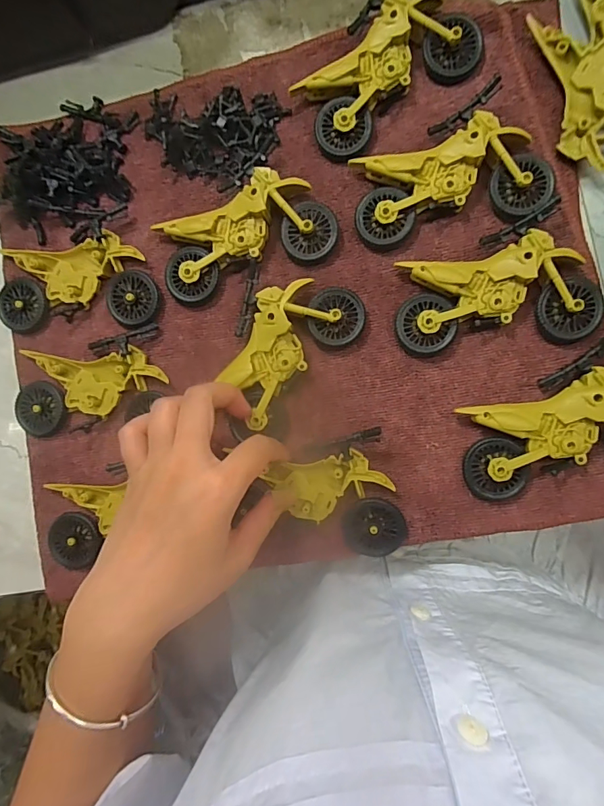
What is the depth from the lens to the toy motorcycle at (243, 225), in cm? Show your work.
Edges: (178, 240), (306, 180)
True size parallel to the image plane: about 9.2 cm
Size in the image = sqrt((306 - 178)^2 + (240 - 180)^2) = 141 px
Focal length: about 440 px
Depth = focal length * true size / size in the image = 440 * 9.2 / 141 = 28.7 cm
